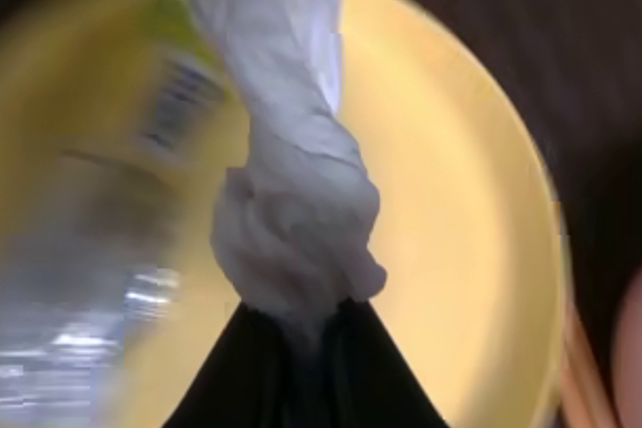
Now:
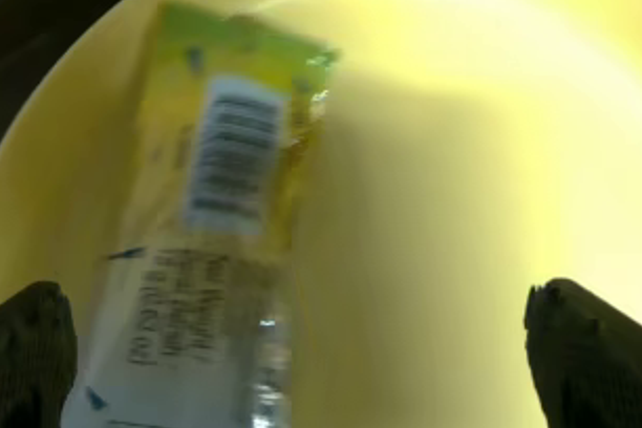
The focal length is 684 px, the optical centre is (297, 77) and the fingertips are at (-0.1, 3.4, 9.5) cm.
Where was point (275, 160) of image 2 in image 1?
[195, 113]
